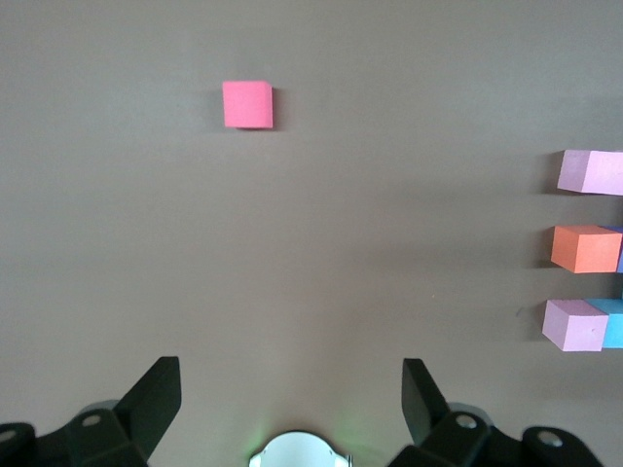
Question: Leave the rightmost of the two items and take the other. Which one gets taken, the pink block at (247,99) or the purple block at (587,170)? Return JSON.
Answer: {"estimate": "the pink block"}

Question: To start with the leftmost of the two items in the image, which should the arm pick up, the purple block at (587,170) or the pink block at (247,99)? Return JSON.
Answer: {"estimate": "the pink block"}

Question: Should a person facing the camera turn right to look at the orange block at (585,248)? Return JSON.
Answer: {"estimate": "no"}

Question: Cropping slivers off the image's lower edge, which object is lost sooner, the pink block at (247,99) or the purple block at (587,170)? Return JSON.
Answer: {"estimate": "the purple block"}

